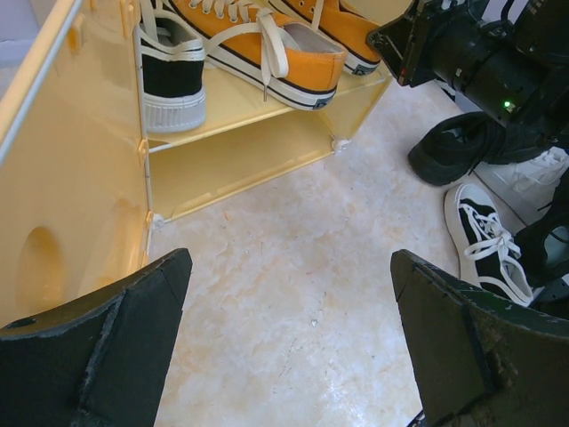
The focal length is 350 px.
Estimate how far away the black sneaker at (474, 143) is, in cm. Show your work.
Actual span ≈ 8.6 cm
Opposite edges: (466, 114), (480, 162)
Apparent span = √((480 − 466)² + (162 − 114)²) = 50 px
Depth = focal length × actual span / apparent span = 350 × 8.6 / 50 = 60.2 cm
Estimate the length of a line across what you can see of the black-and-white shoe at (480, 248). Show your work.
Actual span ≈ 9.1 cm
Opposite edges: (459, 255), (513, 239)
Apparent span = √((513 − 459)² + (255 − 239)²) = 56 px
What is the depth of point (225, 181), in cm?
51.5
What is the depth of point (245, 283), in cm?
45.1
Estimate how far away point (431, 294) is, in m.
0.103
